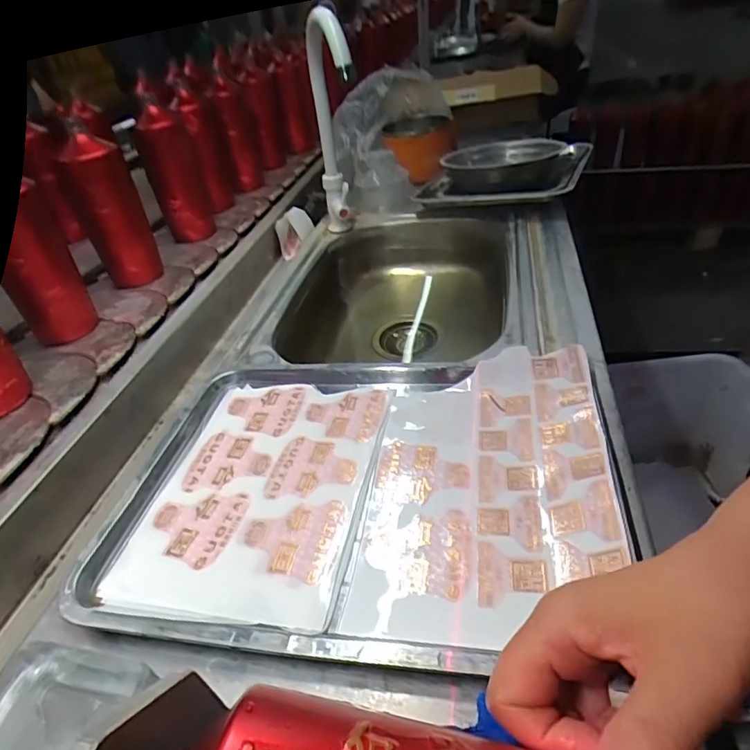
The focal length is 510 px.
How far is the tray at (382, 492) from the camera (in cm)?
40.8
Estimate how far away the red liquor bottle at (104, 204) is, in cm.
69.2
